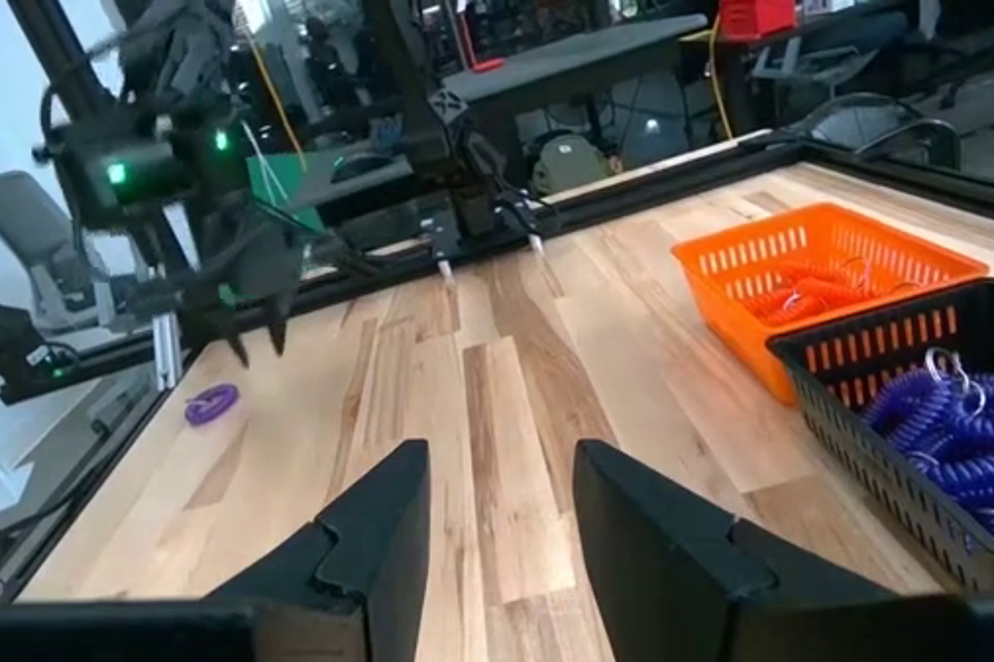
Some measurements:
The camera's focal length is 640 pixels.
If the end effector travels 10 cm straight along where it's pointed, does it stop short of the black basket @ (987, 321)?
yes
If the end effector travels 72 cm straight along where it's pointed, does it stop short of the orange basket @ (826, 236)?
no
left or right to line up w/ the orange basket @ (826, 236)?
right
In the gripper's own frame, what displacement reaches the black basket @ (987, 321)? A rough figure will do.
25 cm right; 4 cm down; 19 cm forward
